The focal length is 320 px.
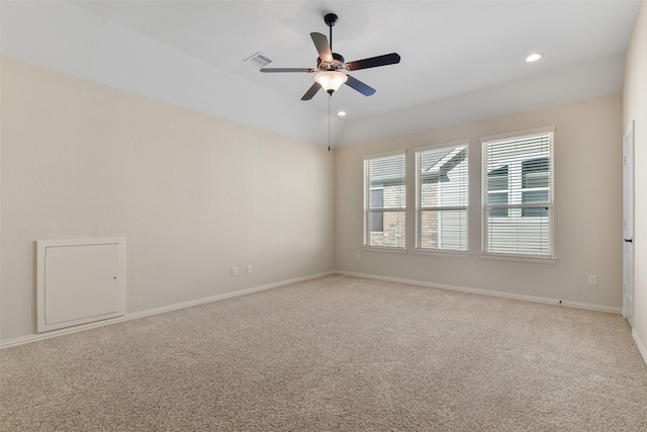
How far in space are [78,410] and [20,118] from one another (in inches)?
106

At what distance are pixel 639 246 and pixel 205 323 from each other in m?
4.33

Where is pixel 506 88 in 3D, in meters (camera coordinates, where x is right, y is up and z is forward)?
(2.63, 1.83, 4.52)

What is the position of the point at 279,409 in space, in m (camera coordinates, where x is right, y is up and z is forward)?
(-0.27, -1.18, 1.92)

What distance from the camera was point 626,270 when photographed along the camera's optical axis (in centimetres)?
362

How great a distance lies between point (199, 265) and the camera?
4418 millimetres

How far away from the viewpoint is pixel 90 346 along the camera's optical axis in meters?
2.90

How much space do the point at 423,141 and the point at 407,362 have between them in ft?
13.5

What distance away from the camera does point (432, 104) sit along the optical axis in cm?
523

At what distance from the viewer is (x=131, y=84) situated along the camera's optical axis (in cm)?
365

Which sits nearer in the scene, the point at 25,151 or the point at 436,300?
the point at 25,151

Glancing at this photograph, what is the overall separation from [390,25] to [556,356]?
135 inches

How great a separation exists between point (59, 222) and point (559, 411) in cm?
445

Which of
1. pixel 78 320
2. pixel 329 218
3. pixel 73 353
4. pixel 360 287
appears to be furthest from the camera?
pixel 329 218

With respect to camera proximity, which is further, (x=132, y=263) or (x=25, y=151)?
(x=132, y=263)

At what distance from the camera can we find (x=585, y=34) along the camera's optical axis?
3324 millimetres

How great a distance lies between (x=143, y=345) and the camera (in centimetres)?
292

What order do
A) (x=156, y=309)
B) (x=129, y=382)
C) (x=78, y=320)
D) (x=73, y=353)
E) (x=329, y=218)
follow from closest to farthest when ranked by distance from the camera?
(x=129, y=382) < (x=73, y=353) < (x=78, y=320) < (x=156, y=309) < (x=329, y=218)

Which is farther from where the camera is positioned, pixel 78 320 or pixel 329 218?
pixel 329 218

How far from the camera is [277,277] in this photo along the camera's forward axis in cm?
553

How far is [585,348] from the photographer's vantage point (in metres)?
2.84

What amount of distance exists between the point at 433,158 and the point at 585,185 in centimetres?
214

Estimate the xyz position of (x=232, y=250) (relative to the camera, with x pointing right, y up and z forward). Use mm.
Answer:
(-1398, -525, 4820)
